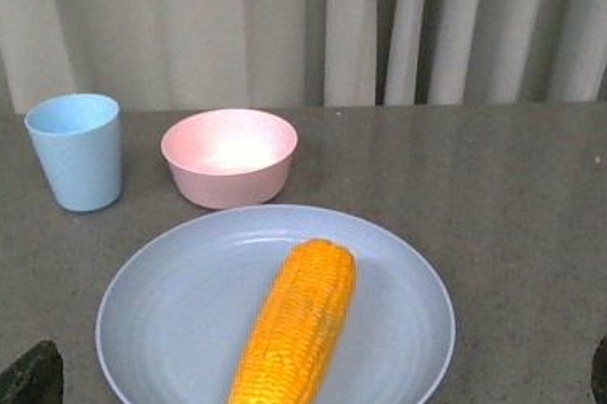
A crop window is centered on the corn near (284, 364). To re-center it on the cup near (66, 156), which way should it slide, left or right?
left
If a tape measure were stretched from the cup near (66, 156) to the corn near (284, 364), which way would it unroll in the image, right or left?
right
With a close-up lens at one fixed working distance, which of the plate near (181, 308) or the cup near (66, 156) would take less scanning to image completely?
the cup
